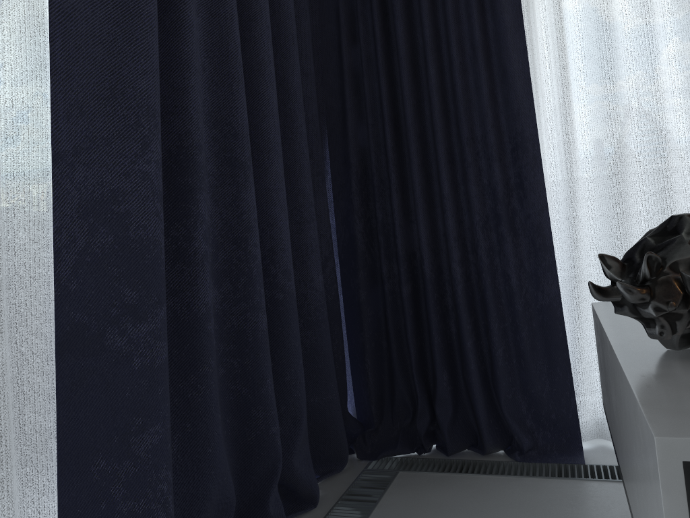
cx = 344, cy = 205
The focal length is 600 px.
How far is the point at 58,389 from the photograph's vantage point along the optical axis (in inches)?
34.5

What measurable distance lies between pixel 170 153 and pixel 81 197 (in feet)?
0.95

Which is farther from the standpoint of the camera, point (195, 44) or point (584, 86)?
point (584, 86)

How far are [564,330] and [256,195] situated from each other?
99 centimetres

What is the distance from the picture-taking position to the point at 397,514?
144 cm

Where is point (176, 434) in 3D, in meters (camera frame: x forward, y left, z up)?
(1.16, 0.33, -0.45)

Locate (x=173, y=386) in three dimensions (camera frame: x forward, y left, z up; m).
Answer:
(1.17, 0.34, -0.36)

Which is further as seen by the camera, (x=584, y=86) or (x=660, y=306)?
(x=584, y=86)

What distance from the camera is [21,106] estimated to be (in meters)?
0.89

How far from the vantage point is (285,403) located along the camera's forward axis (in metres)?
1.48

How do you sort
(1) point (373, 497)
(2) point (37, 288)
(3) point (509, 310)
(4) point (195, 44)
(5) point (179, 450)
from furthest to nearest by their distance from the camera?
(3) point (509, 310) > (1) point (373, 497) > (4) point (195, 44) > (5) point (179, 450) > (2) point (37, 288)

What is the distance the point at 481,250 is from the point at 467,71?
0.56 m

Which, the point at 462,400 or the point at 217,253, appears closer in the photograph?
the point at 217,253

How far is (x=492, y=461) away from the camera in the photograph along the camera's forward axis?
173cm

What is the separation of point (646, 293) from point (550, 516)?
1.03m

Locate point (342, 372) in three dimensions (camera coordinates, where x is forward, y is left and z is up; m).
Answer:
(1.89, 0.01, -0.53)

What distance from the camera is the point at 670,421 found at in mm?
427

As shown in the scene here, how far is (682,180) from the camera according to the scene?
1.76m

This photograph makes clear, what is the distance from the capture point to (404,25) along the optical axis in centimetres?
190

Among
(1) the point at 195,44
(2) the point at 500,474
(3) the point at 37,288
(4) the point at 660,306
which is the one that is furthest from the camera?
(2) the point at 500,474

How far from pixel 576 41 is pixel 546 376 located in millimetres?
1040

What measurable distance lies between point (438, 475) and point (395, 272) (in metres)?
0.61

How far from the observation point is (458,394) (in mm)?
1864
